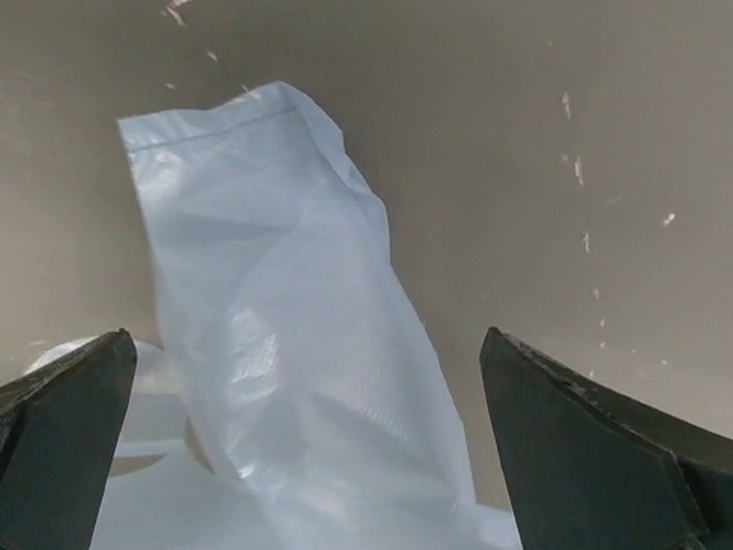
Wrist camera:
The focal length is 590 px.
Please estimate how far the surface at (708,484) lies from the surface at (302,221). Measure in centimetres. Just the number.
11.9
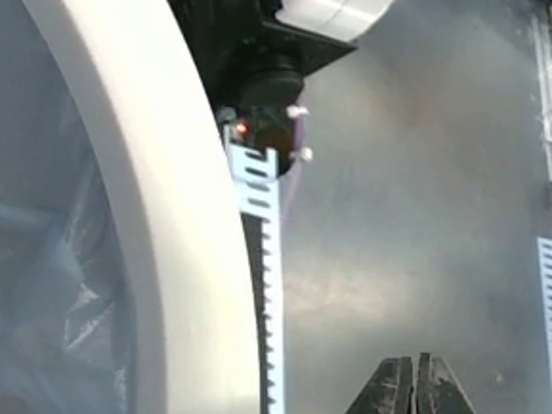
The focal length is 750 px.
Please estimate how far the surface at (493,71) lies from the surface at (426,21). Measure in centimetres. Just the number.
10.7
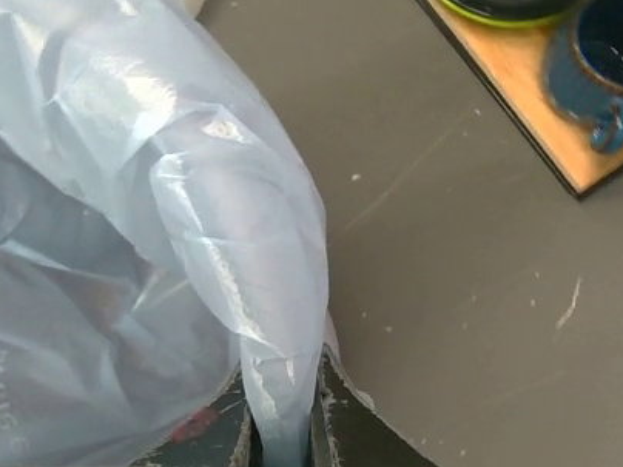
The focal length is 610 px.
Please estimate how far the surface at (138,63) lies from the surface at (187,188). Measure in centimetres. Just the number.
2.8
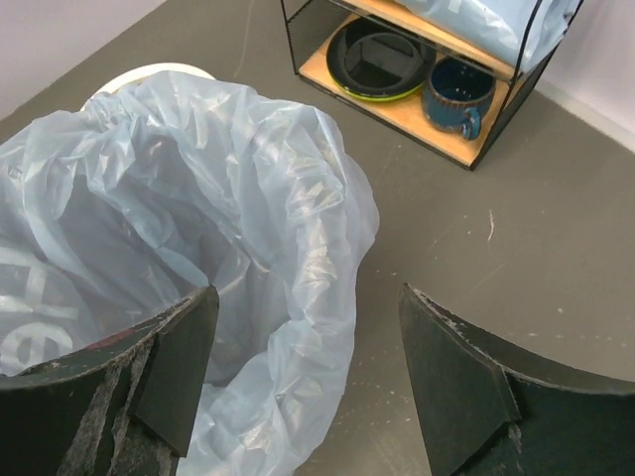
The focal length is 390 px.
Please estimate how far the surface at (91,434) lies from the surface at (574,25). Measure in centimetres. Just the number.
61.2
